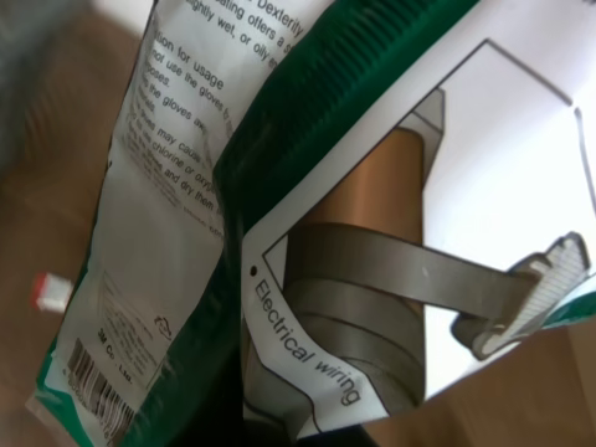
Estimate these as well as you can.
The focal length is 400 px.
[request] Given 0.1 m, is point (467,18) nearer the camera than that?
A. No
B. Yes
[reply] B
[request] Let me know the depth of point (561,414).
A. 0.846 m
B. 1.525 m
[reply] A
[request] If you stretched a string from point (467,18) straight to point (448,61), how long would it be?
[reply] 0.007 m
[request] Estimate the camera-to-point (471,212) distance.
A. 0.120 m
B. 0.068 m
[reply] B
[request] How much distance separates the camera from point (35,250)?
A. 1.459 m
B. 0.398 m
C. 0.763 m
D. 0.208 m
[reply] B
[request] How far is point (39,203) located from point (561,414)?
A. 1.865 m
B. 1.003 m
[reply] B
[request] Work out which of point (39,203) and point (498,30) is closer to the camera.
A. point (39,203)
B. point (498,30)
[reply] B
